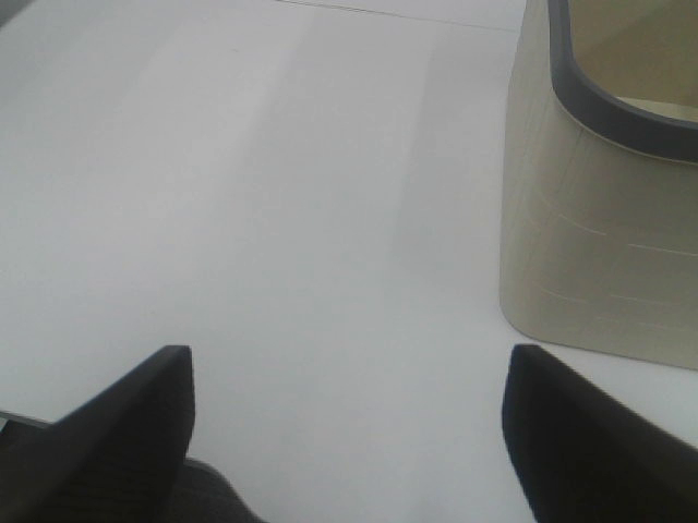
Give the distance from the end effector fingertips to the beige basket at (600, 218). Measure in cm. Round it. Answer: 21 cm
